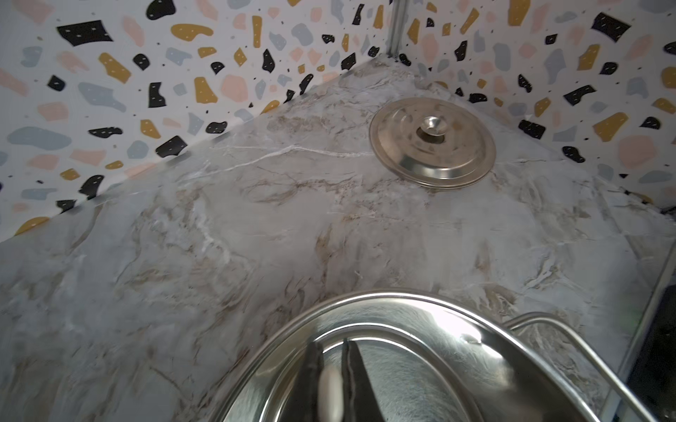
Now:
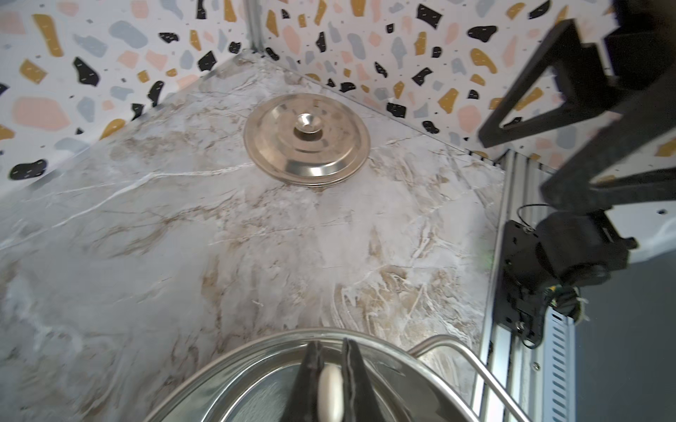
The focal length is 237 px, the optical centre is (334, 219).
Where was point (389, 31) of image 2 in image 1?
[548, 42]
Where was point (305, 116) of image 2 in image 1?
[432, 119]
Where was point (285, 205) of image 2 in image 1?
[396, 197]
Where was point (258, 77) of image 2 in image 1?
[390, 79]
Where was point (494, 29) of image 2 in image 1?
out of view
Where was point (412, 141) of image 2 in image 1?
[547, 164]
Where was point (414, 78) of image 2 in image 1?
[567, 96]
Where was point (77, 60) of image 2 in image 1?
[266, 51]
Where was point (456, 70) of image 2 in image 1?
[632, 91]
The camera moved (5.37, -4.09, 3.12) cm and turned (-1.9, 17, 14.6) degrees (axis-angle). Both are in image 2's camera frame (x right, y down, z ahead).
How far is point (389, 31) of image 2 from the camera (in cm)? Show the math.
In image 1: (548, 42)
Lens distortion: small, but non-square pixels can throw off triangulation
Estimated depth ≈ 52.2 cm
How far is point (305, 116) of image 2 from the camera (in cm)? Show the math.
In image 1: (432, 119)
Lens distortion: small
With the camera's turn undone = (432, 119) rotated by (1.9, -17, -14.6) degrees = (331, 104)
Disparity in x = 331 - 305 = 26 px
Pixels from centre = 331 - 334 = -3 px
Depth = (focal length * move right - pixels from centre * move ahead) / disparity = (237 * 5.37 - (-3) * 3.12) / 26 = (1272.69 - (-9.36)) / 26 = 1282.05 / 26 = 49.3 cm
